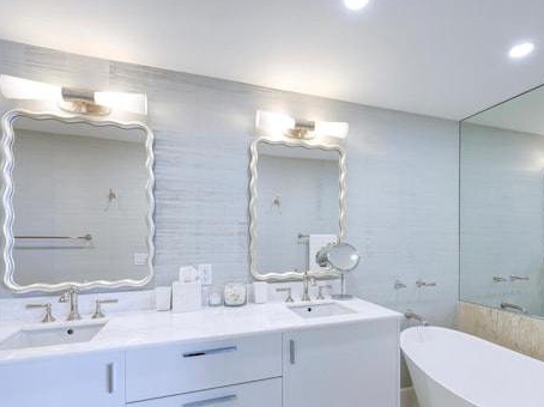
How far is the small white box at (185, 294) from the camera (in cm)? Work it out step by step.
Endpoints: (186, 282), (186, 311)
Actual size: about 17.4 cm
Size in pixels = 311 - 282 = 29 px
Focal length: about 300 px
Depth = focal length * actual size / size in pixels = 300 * 17.4 / 29 = 180.0 cm
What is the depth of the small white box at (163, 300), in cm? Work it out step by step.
Endpoints: (162, 286), (162, 311)
Actual size: about 14.6 cm
Size in pixels = 311 - 286 = 25 px
Depth = focal length * actual size / size in pixels = 300 * 14.6 / 25 = 175.2 cm
